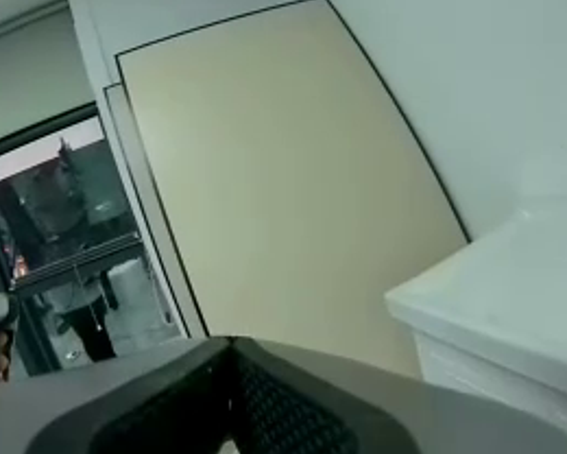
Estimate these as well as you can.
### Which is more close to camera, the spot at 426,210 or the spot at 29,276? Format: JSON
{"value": "spot at 426,210"}

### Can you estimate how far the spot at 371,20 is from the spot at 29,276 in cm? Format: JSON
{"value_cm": 210.3}

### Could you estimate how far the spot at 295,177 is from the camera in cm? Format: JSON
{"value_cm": 105.8}

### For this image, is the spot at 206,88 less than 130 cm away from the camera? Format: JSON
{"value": true}

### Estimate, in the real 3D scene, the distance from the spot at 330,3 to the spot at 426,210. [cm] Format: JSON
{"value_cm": 93.2}

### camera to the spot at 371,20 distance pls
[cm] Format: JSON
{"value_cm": 107.5}

